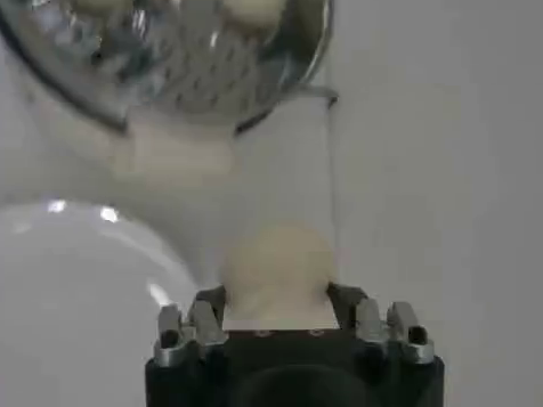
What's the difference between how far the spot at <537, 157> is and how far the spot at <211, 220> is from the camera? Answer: 13.6 in
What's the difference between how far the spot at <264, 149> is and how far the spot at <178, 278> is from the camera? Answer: 4.4 in
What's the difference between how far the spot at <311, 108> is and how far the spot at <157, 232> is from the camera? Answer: 6.3 in
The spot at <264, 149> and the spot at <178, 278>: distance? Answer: 8.9 in
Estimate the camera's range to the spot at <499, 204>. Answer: 30.6 in
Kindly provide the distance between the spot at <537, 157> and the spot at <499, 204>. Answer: 6.7 in
